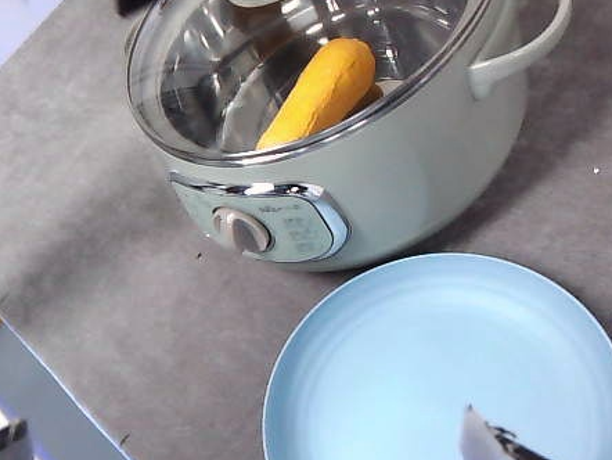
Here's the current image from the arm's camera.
Which is the farther of the plate at pixel (450, 423) and the lid from the gripper's fingertips?
a. the lid
b. the plate
Answer: a
Euclidean distance to the gripper's fingertips: which is larger, that of the corn or that of the steamer? Name the object.
a. the corn
b. the steamer
Answer: a
